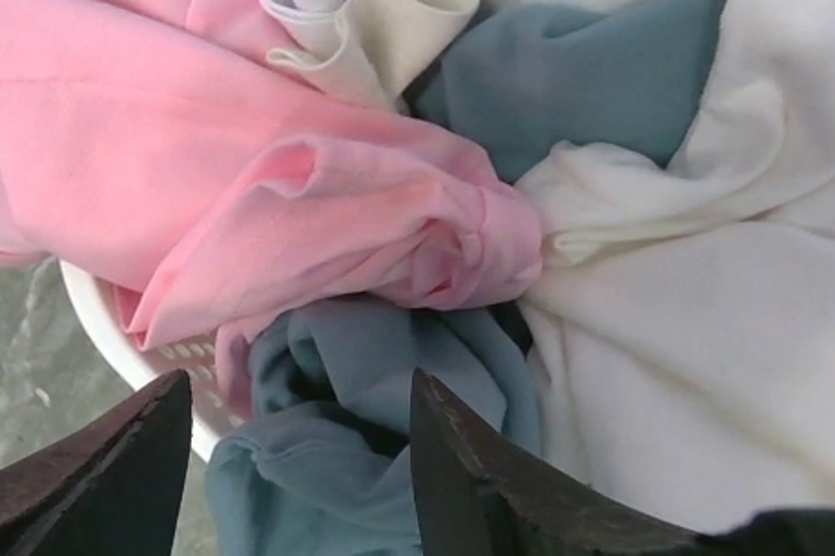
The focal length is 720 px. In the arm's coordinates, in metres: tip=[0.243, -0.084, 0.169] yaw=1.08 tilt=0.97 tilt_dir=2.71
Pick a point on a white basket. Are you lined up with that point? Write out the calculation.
White basket: at (148, 358)
Spot straight below the gripper: (326, 385)
Error right in the picture ~ -0.059 m
Error up in the picture ~ 0.008 m
Picture right, in the arm's axes = (cos(yaw), sin(yaw)) = (cos(1.08), sin(1.08)) = (0.471, 0.882)
Picture up, in the arm's axes = (-sin(yaw), cos(yaw)) = (-0.882, 0.471)
Move = error right * picture right + error up * picture up = -0.059 * (0.471, 0.882) + 0.008 * (-0.882, 0.471) = (-0.035, -0.048) m
New position = tip + move = (0.243, -0.084) + (-0.035, -0.048) = (0.208, -0.132) m
Length of the move = sqrt((-0.035)**2 + (-0.048)**2) = 0.059 m
Lined up (within 0.02 m)? 0.059 >= 0.02, so no
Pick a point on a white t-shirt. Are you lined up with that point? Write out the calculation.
White t-shirt: at (691, 343)
Spot straight below the gripper: (326, 385)
Error right in the picture ~ 0.096 m
Error up in the picture ~ 0.012 m
Picture right, in the arm's axes = (cos(yaw), sin(yaw)) = (cos(1.08), sin(1.08)) = (0.471, 0.882)
Picture up, in the arm's axes = (-sin(yaw), cos(yaw)) = (-0.882, 0.471)
Move = error right * picture right + error up * picture up = 0.096 * (0.471, 0.882) + 0.012 * (-0.882, 0.471) = (0.035, 0.090) m
New position = tip + move = (0.243, -0.084) + (0.035, 0.090) = (0.278, 0.006) m
Length of the move = sqrt(0.035**2 + 0.090**2) = 0.097 m
Lined up (within 0.02 m)? 0.097 >= 0.02, so no
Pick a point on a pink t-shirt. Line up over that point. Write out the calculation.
Pink t-shirt: at (181, 143)
Spot straight below the gripper: (326, 385)
Error right in the picture ~ -0.039 m
Error up in the picture ~ 0.068 m
Picture right, in the arm's axes = (cos(yaw), sin(yaw)) = (cos(1.08), sin(1.08)) = (0.471, 0.882)
Picture up, in the arm's axes = (-sin(yaw), cos(yaw)) = (-0.882, 0.471)
Move = error right * picture right + error up * picture up = -0.039 * (0.471, 0.882) + 0.068 * (-0.882, 0.471) = (-0.078, -0.002) m
New position = tip + move = (0.243, -0.084) + (-0.078, -0.002) = (0.165, -0.086) m
Length of the move = sqrt((-0.078)**2 + (-0.002)**2) = 0.078 m
Lined up to begin with (within 0.02 m)? 0.078 >= 0.02, so no
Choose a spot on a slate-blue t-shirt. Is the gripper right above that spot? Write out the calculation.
Slate-blue t-shirt: at (347, 507)
Spot straight below the gripper: (326, 385)
Error right in the picture ~ 0.008 m
Error up in the picture ~ -0.028 m
Picture right, in the arm's axes = (cos(yaw), sin(yaw)) = (cos(1.08), sin(1.08)) = (0.471, 0.882)
Picture up, in the arm's axes = (-sin(yaw), cos(yaw)) = (-0.882, 0.471)
Move = error right * picture right + error up * picture up = 0.008 * (0.471, 0.882) + (-0.028) * (-0.882, 0.471) = (0.028, -0.006) m
New position = tip + move = (0.243, -0.084) + (0.028, -0.006) = (0.271, -0.090) m
Length of the move = sqrt(0.028**2 + (-0.006)**2) = 0.029 m
Lined up (within 0.02 m)? 0.029 >= 0.02, so no
